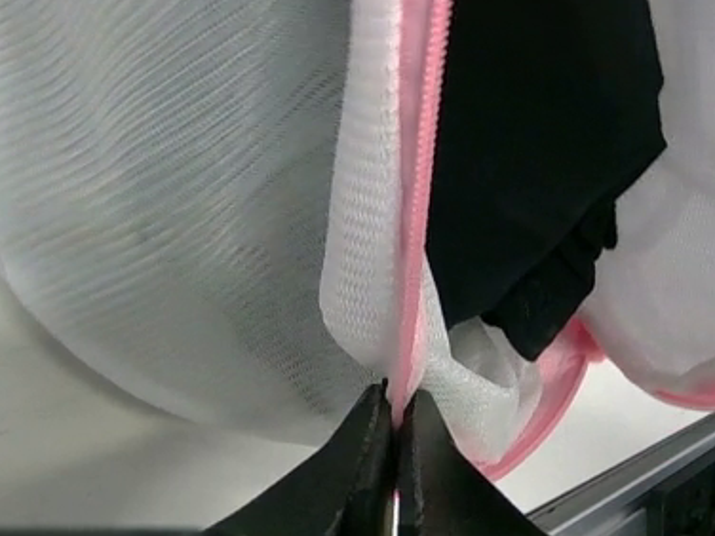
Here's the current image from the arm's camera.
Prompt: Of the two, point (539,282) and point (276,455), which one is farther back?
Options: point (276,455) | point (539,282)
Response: point (276,455)

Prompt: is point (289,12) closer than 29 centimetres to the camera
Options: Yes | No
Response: Yes

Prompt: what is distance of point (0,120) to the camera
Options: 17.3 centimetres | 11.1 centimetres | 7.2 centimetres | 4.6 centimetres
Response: 17.3 centimetres

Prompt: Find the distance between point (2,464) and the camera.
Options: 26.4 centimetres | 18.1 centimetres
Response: 18.1 centimetres

